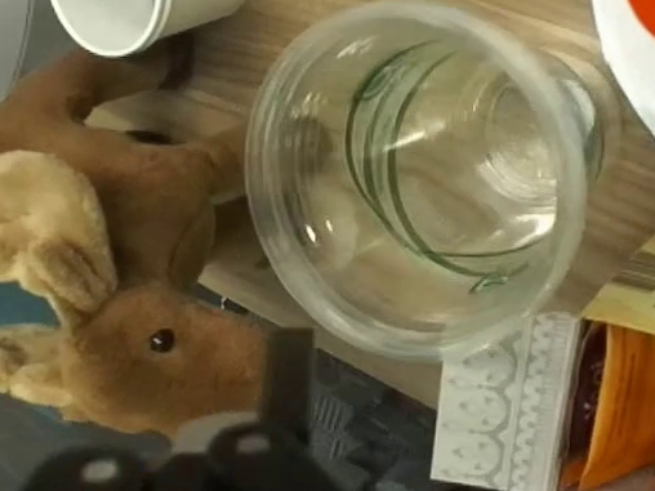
Q: Which would the camera see as farther away: the spot at (61,123) or the spot at (449,422)?
A: The spot at (61,123) is farther.
Q: Which would the camera see as farther away: the spot at (88,318) or the spot at (166,133)?
A: The spot at (166,133) is farther.
Q: Which would the camera see as farther away: the spot at (19,429) or the spot at (36,239)?
A: The spot at (19,429) is farther.
Q: Distance from the spot at (19,429) to the spot at (449,422), in cm?
A: It's about 249.2 centimeters.
Q: What's the z-distance of the spot at (378,143) from the camera, in cm?
A: The spot at (378,143) sits about 28.5 centimeters away.
